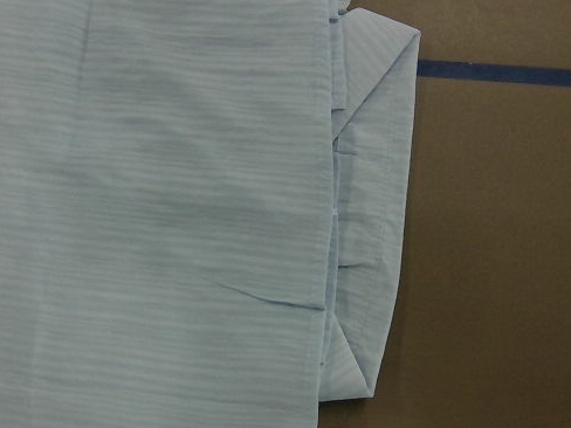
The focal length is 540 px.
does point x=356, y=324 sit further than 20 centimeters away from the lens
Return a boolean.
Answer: true
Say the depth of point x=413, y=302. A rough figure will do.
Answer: 29 centimeters
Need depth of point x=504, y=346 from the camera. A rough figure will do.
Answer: 28 centimeters
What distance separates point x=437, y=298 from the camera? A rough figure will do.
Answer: 29 centimeters
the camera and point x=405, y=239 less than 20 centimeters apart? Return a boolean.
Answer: false
